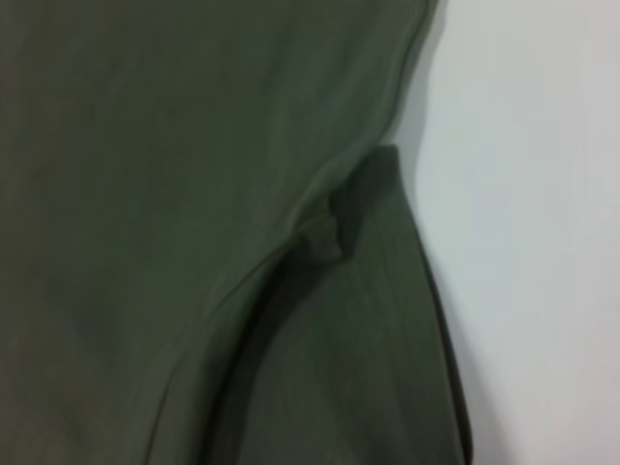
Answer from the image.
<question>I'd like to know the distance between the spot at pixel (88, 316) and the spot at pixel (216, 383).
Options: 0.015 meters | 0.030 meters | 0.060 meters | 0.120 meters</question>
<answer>0.060 meters</answer>
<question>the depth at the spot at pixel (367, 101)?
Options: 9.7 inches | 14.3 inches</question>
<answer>9.7 inches</answer>
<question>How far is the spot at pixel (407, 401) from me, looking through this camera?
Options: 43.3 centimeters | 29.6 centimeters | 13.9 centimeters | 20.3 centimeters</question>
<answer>20.3 centimeters</answer>
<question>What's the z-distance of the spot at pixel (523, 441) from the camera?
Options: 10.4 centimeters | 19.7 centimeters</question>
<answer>19.7 centimeters</answer>
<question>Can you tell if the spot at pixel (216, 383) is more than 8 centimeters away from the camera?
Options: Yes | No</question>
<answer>Yes</answer>
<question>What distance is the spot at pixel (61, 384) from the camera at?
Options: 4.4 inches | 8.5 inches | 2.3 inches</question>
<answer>8.5 inches</answer>
